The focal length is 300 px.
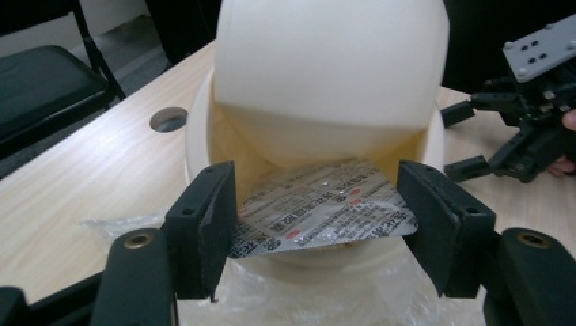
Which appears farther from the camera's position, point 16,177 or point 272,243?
point 16,177

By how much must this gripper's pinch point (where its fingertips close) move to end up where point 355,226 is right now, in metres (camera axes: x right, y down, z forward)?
(0.011, 0.011, -0.025)

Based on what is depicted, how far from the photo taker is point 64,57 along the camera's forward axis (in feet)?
2.867

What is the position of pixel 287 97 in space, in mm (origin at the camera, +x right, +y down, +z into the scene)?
(0, -25, 114)

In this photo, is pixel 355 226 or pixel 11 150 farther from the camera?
pixel 11 150

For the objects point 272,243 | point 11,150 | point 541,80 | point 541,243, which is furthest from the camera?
point 11,150

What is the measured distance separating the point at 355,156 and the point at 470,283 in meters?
0.072

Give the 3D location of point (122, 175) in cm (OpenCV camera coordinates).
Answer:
(-18.1, 1.4, 32.1)

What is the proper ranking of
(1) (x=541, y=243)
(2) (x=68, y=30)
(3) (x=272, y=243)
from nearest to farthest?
1. (1) (x=541, y=243)
2. (3) (x=272, y=243)
3. (2) (x=68, y=30)

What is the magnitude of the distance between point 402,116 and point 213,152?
83mm

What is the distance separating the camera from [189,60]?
47.2 cm

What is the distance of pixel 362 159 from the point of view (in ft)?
0.445

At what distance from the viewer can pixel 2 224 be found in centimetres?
28.2

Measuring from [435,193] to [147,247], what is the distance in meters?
0.072

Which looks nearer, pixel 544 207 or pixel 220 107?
pixel 220 107

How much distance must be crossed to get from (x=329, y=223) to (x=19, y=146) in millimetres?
923

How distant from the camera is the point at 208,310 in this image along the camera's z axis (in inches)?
8.56

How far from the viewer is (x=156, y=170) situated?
32.7cm

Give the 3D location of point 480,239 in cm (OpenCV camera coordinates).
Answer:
(4.5, 1.8, 6.8)

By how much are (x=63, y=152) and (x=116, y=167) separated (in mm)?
74

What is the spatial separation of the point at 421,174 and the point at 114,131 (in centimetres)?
38.1

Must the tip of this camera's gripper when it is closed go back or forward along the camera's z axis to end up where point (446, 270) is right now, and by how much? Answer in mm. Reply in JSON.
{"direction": "back", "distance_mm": 41}

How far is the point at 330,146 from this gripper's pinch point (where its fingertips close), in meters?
0.017

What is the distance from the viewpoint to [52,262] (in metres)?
0.258

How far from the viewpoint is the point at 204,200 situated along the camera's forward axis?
2.94 inches

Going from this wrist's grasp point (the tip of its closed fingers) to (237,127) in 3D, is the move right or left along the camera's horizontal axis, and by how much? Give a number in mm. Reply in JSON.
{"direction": "left", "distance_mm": 34}

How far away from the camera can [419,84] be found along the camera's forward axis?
11.5cm
